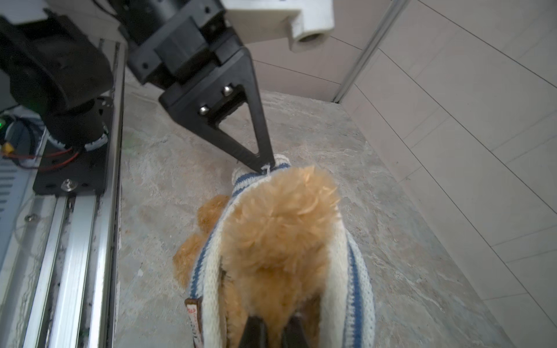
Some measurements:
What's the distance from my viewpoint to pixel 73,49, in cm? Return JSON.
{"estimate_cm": 21.1}
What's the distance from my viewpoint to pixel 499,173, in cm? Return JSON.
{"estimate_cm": 45.1}
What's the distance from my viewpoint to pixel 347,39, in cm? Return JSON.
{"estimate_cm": 65.4}
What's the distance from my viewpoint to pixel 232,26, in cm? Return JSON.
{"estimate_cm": 12.8}
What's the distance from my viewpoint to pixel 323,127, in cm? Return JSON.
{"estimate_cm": 63.0}
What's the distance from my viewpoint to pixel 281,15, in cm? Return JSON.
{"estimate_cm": 13.7}
